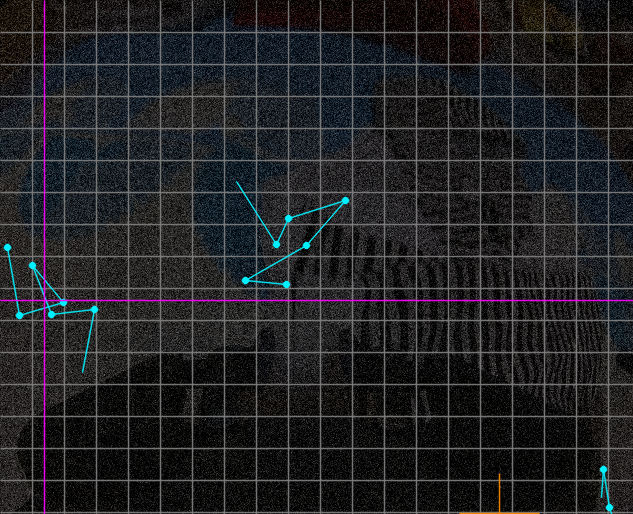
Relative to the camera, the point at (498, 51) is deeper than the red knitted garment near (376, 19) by 27 centimeters.
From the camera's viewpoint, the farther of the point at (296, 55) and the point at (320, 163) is the point at (296, 55).
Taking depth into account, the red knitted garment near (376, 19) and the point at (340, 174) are 46 centimeters apart.
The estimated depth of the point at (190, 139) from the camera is 28 centimeters.
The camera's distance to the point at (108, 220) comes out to 22 centimeters.
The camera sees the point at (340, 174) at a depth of 28 centimeters.
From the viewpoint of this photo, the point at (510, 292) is 25 centimeters away.
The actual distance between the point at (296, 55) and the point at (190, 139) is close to 27 centimeters.
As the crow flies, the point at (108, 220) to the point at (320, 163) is 21 centimeters.
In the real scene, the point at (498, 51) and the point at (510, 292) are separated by 107 centimeters, point to point.
